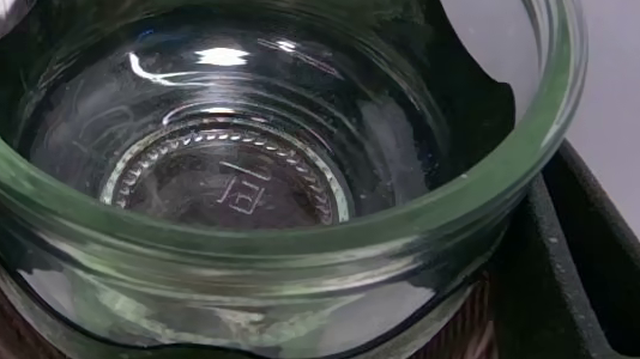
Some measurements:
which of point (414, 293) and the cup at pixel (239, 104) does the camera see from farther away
The cup at pixel (239, 104)

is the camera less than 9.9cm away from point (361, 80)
Nope

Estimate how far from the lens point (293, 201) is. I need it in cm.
13.2cm

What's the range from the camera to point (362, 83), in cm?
13.5cm

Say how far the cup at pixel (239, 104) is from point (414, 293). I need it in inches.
2.3in

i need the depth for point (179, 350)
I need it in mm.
88mm

